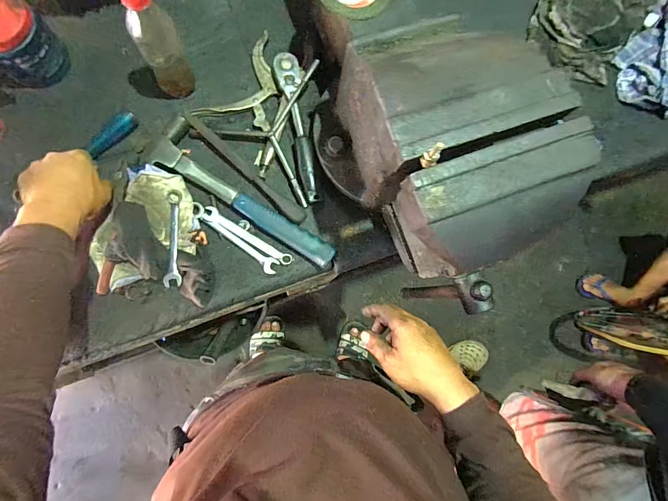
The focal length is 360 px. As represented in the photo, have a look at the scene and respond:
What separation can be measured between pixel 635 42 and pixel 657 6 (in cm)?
6.4

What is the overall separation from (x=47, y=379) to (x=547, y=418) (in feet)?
2.905

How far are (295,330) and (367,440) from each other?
977mm

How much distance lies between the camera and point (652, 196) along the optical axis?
1.251m

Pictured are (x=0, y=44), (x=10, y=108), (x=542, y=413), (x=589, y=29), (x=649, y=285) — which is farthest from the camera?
(x=649, y=285)

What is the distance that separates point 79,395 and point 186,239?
2.967 ft

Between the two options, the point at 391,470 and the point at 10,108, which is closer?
the point at 391,470

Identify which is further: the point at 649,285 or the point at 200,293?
the point at 649,285

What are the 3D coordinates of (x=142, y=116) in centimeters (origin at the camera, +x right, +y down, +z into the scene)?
(-30.5, -21.3, 57.3)

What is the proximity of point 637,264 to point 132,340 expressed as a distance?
1.576 meters

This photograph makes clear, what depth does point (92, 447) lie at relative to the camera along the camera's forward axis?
3.596 ft

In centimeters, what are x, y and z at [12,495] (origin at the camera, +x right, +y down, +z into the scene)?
(-20.2, 15.4, 22.6)

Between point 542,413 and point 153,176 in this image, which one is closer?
point 153,176

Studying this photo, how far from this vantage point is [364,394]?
0.374 m

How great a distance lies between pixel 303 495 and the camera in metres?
0.268

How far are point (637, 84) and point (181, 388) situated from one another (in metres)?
1.414

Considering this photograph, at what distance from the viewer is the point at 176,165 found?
55.1 centimetres

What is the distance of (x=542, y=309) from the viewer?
1340mm

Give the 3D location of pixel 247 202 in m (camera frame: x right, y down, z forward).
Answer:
(-0.135, -0.075, 0.561)

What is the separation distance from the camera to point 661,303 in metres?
1.138

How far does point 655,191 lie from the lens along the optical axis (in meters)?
1.247

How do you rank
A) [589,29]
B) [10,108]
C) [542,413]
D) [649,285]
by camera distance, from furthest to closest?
1. [649,285]
2. [542,413]
3. [589,29]
4. [10,108]

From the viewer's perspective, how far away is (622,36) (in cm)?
61.8
